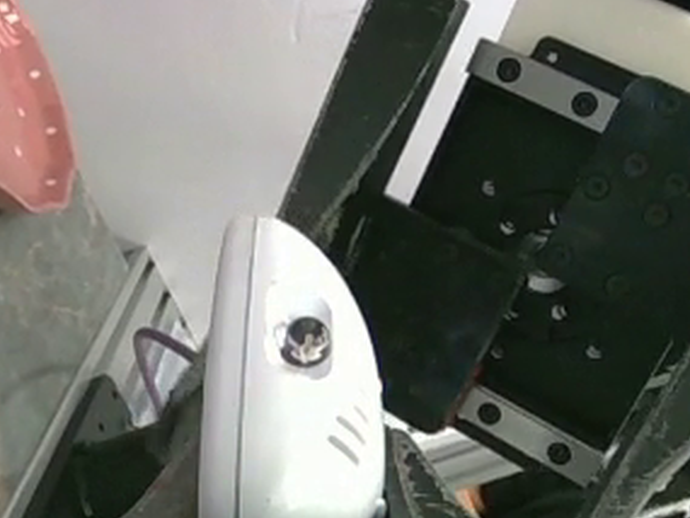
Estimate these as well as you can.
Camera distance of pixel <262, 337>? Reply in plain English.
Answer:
In this image, the depth of pixel <262, 337> is roughly 97 millimeters.
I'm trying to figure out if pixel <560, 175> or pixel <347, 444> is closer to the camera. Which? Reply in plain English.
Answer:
Of pixel <347, 444> and pixel <560, 175>, the one nearer the lens is pixel <347, 444>.
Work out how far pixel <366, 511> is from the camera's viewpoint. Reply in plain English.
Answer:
Pixel <366, 511> appears at a camera distance of 101 millimeters.
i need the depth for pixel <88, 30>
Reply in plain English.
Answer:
The distance between the lens and pixel <88, 30> is 719 millimeters.
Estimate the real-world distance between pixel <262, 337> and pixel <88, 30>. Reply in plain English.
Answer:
The direct distance between pixel <262, 337> and pixel <88, 30> works out to 672 millimeters.
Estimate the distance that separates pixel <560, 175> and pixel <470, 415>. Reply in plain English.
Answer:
distance from pixel <560, 175> to pixel <470, 415> is roughly 63 millimeters
